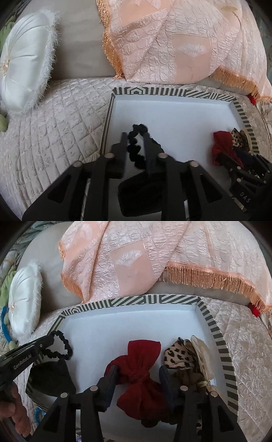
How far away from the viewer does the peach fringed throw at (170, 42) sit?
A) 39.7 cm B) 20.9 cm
B
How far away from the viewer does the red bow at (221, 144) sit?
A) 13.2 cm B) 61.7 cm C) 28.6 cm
A
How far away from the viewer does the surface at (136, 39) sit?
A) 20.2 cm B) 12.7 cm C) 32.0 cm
A
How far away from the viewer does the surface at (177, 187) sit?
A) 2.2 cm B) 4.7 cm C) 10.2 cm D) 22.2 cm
B
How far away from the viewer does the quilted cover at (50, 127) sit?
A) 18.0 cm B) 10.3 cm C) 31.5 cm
A
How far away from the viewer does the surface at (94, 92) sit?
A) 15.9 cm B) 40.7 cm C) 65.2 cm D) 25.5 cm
D
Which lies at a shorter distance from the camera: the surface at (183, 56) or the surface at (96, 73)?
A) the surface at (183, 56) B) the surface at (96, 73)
A
